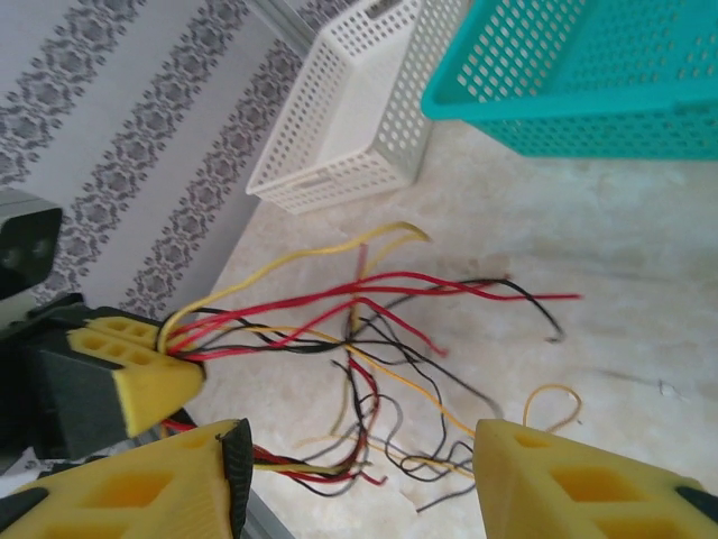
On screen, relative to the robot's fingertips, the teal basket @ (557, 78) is higher.
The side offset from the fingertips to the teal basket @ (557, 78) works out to 18.5 cm to the right.
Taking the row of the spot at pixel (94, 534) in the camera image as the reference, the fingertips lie above it.
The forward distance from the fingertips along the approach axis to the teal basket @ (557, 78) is 37.6 cm.
